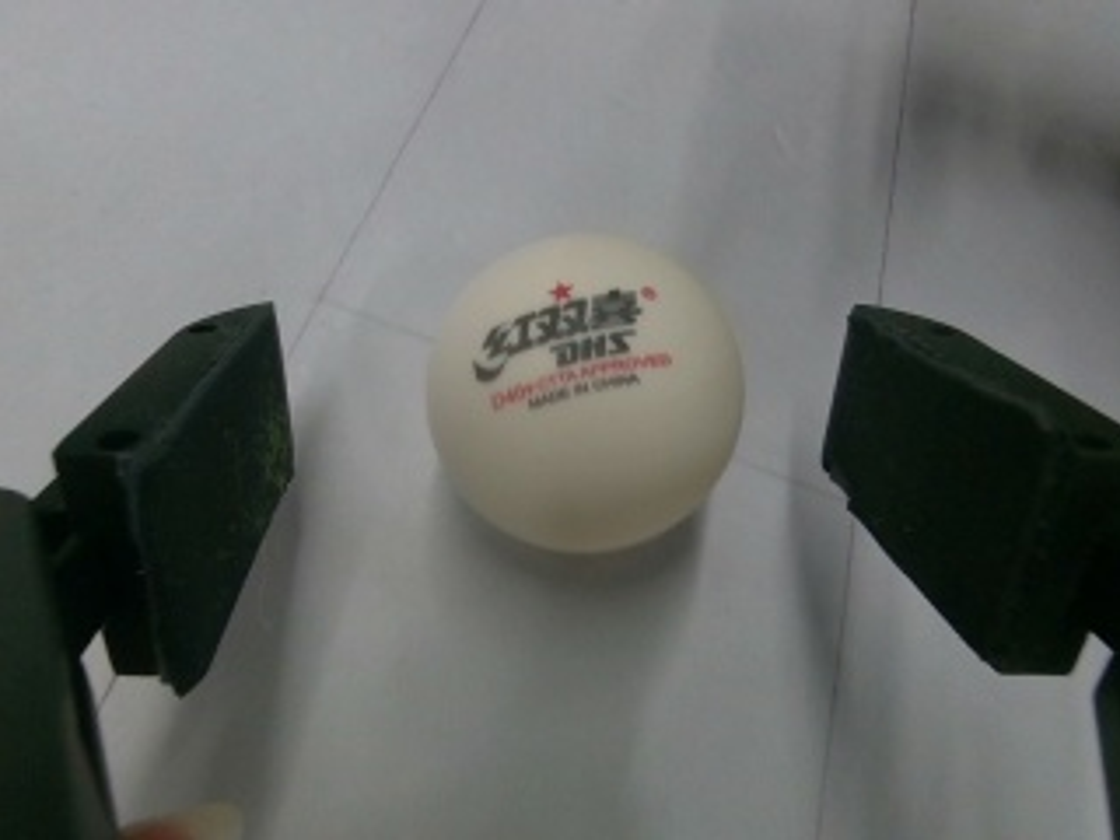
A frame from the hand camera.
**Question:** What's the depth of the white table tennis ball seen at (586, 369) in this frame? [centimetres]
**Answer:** 7.8 centimetres

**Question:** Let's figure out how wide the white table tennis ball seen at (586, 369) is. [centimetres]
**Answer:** 3.6 centimetres

